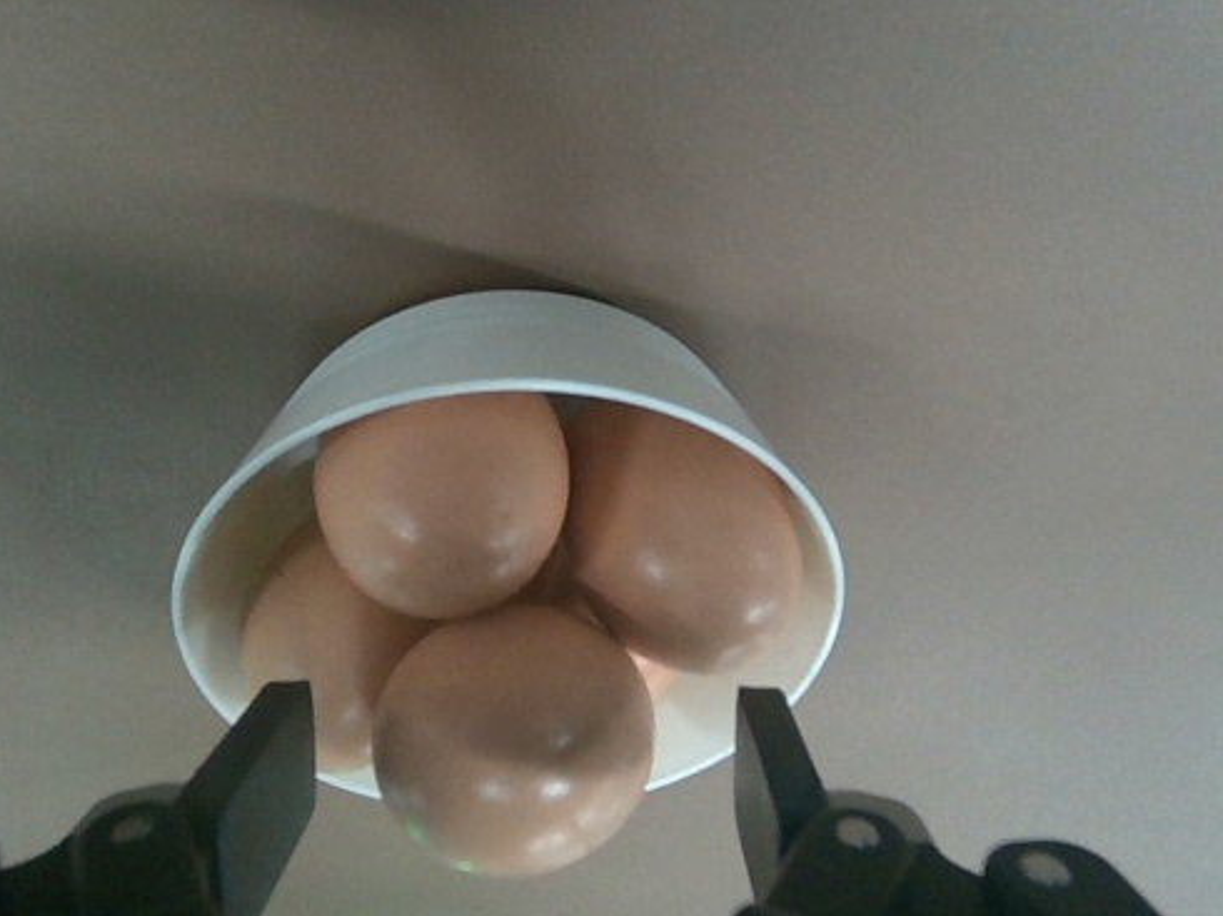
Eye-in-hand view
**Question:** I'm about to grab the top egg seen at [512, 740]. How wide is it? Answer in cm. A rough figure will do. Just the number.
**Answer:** 4

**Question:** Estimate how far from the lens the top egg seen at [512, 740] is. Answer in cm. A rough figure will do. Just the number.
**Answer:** 14

